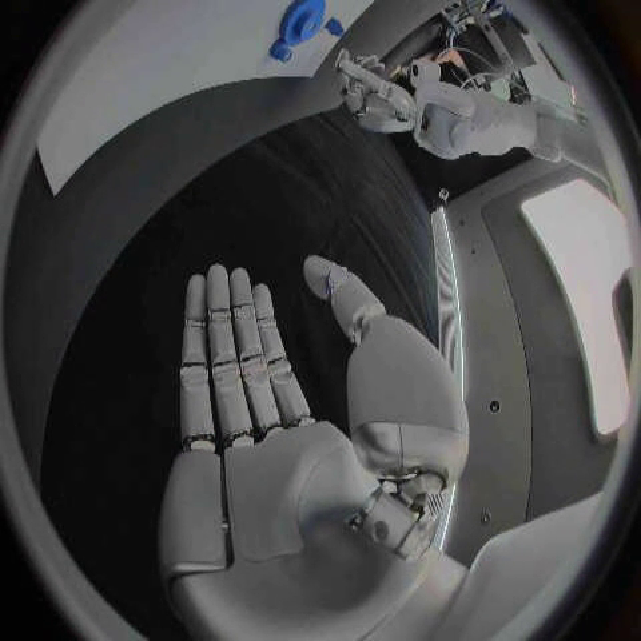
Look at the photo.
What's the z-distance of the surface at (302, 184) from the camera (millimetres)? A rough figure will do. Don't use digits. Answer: seven hundred fifty-four millimetres
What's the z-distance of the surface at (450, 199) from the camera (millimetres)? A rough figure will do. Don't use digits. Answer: two thousand two hundred sixty-nine millimetres
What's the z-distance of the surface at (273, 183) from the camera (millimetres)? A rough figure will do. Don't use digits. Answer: six hundred forty-six millimetres
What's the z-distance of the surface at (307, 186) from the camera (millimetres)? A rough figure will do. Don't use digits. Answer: seven hundred seventy-six millimetres
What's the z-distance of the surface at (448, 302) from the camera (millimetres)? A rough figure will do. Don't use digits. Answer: one thousand seven hundred fifteen millimetres
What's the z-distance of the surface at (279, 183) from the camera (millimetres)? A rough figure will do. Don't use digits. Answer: six hundred sixty-eight millimetres
